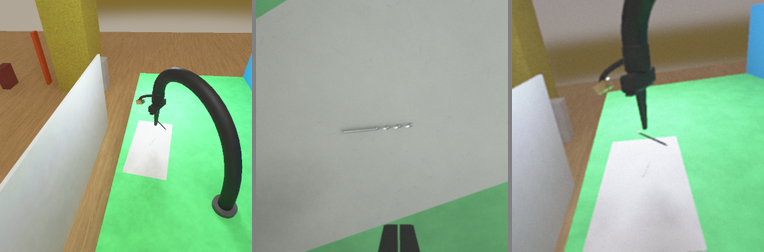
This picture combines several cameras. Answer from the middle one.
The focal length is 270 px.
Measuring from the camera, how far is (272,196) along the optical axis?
10.05 inches

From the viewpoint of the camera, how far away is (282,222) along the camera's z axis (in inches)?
10.58

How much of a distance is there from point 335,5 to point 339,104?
0.070 m

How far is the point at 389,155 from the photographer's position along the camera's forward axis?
22.9 centimetres

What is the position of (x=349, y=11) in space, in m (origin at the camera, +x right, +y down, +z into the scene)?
(-0.022, -0.077, 0.183)

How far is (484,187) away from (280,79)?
190 millimetres

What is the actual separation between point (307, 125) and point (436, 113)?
0.104 m

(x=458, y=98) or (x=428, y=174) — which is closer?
(x=458, y=98)

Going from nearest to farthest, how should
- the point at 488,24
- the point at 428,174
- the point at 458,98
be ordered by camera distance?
the point at 488,24
the point at 458,98
the point at 428,174

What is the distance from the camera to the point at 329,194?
25.0 cm

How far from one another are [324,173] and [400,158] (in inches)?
2.73

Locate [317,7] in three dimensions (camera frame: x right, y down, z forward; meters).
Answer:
(-0.043, -0.080, 0.183)

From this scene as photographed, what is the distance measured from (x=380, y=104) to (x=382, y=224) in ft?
0.402

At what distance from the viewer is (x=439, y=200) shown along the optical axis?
24.6 centimetres

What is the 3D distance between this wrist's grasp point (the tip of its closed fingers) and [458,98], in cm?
11.7

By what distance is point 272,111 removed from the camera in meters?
0.218

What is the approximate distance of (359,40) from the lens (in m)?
0.191

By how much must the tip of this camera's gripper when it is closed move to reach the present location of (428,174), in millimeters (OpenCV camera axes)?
(33, -5, 112)

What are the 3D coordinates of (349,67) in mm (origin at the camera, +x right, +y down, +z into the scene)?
(-24, -43, 199)

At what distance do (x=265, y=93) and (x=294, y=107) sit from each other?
2.4 centimetres

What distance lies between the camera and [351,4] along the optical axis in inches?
7.14

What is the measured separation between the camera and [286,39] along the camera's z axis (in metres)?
0.194

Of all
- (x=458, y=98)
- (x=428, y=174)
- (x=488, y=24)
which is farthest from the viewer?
(x=428, y=174)
